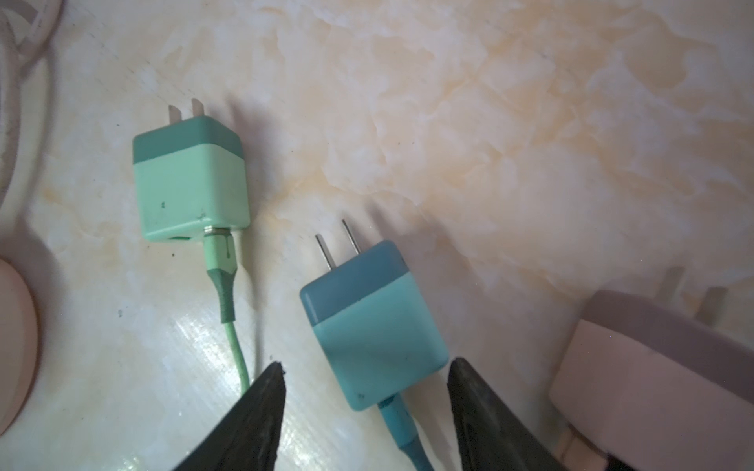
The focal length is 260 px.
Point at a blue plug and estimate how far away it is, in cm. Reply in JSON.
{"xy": [374, 322], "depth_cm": 9.4}
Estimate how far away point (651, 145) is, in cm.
11.0
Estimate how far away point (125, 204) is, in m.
0.15
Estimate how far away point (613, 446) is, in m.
0.08
